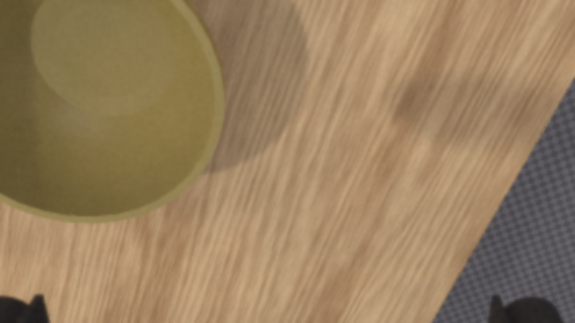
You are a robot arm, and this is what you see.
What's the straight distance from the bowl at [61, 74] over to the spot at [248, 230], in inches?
4
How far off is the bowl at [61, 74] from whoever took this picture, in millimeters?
237
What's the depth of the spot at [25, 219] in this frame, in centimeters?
28
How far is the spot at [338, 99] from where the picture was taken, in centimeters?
24
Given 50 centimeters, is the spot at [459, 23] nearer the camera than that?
yes
